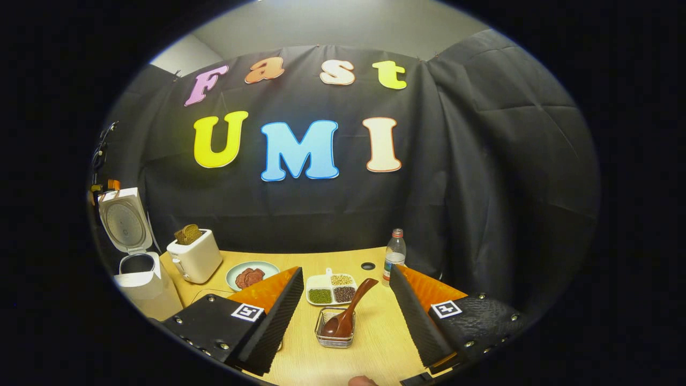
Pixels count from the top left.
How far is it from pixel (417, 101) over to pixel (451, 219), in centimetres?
71.9
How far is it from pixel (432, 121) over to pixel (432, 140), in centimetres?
12.2
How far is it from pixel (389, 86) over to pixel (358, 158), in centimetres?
51.7
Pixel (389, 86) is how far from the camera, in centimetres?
72.8
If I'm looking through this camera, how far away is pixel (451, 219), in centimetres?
68.5
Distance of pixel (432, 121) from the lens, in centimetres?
71.9
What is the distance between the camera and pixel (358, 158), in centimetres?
74.8
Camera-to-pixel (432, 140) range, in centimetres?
72.8
